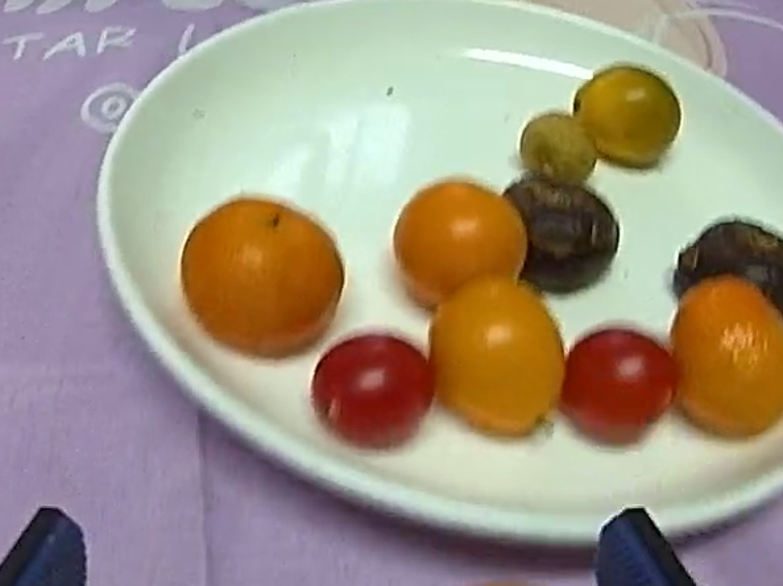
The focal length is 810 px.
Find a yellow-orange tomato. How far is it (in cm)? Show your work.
Position in the image: (494, 343)
Edges: (496, 275), (496, 433)
Size in the image = 433 − 275 = 158 px
True size ≈ 4.0 cm
Depth = focal length × true size / size in the image = 810 × 4.0 / 158 = 20.5 cm
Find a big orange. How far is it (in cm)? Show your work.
Position in the image: (260, 271)
Edges: (183, 250), (338, 302)
Size in the image = √((338 − 183)² + (302 − 250)²) = 163 px
True size ≈ 4.3 cm
Depth = focal length × true size / size in the image = 810 × 4.3 / 163 = 21.4 cm
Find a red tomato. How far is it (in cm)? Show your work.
Position in the image: (371, 385)
Edges: (311, 390), (433, 390)
Size in the image = 433 − 311 = 122 px
True size ≈ 2.9 cm
Depth = focal length × true size / size in the image = 810 × 2.9 / 122 = 19.3 cm
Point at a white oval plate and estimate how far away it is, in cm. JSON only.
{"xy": [340, 106], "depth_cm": 31.5}
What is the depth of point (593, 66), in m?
0.326
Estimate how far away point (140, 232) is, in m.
0.233
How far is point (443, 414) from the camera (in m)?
0.214
